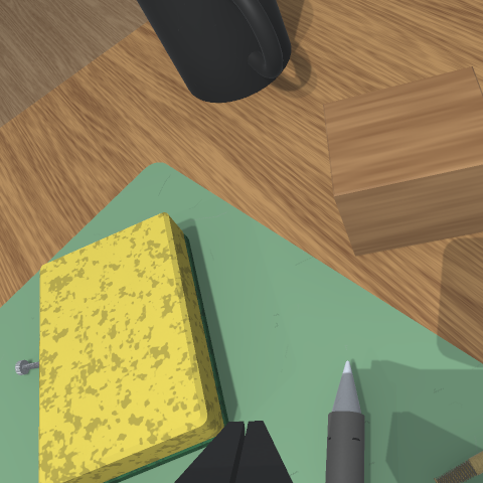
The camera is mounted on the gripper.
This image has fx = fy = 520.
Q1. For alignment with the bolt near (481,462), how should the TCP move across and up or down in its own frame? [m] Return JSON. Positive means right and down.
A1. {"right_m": 0.073, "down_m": 0.034}

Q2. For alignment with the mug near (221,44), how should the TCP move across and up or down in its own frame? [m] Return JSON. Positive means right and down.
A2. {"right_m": -0.030, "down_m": -0.148}

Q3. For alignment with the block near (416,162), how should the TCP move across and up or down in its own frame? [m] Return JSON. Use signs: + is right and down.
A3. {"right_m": 0.057, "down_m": -0.070}

